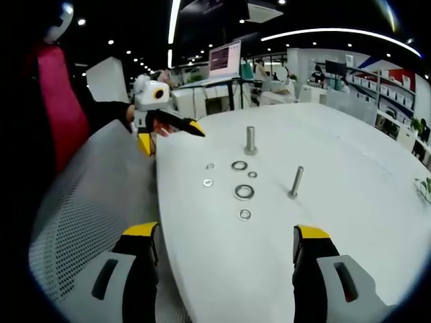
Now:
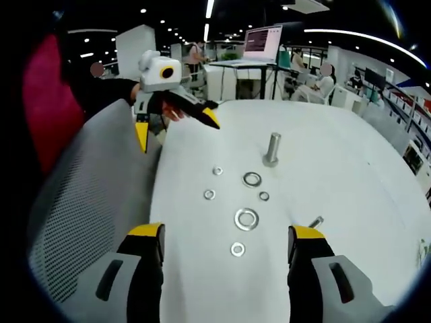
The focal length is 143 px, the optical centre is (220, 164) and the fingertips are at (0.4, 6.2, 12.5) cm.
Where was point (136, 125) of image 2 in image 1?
[139, 135]
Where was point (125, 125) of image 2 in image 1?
[124, 141]
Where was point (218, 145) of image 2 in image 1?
[206, 148]
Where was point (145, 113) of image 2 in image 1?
[144, 127]
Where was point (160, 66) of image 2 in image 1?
[153, 88]
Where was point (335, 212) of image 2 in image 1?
[317, 176]
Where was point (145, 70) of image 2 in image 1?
[140, 92]
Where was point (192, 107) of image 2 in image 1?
[180, 121]
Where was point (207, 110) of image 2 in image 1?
[193, 123]
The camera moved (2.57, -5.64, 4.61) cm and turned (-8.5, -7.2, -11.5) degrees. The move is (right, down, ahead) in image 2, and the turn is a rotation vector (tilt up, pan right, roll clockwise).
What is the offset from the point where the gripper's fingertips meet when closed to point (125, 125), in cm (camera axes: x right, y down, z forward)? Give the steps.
Same point in image 1: (124, 141)
Lens distortion: large, but it mostly cancels out here
Without the rotation = (124, 141) rotated by (8.5, 7.2, 11.5) degrees = (153, 104)
Disparity in x = 153 - 125 = 28 px
Pixels from centre = 153 - 220 = -67 px
Depth = (focal length * move right - pixels from centre * move ahead) / disparity = (143 * 2.57 - (-67) * 4.61) / 28 = (367.51 - (-308.87)) / 28 = 676.38 / 28 = 24.2 cm
Right of the camera ~ -19.8 cm
Down from the camera ~ -8.2 cm
From the fingertips = (right, down, depth) - fingertips = (-19.8, -8.2, 24.2) - (0.4, 6.2, 12.5) = (-20.2, -14.4, 11.7) cm
If I closed now, would that point be between the fingertips? no
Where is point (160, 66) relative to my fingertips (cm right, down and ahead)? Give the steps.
Same point in image 1: (153, 88)
Lens distortion: too large to triangulate
Estimated depth ~ 17.8 cm
Right of the camera ~ -9.8 cm
Down from the camera ~ -16.1 cm
From the fingertips = (right, down, depth) - fingertips = (-9.8, -16.1, 17.8) - (0.4, 6.2, 12.5) = (-10.2, -22.3, 5.3) cm
If I closed now, would that point be between the fingertips? no
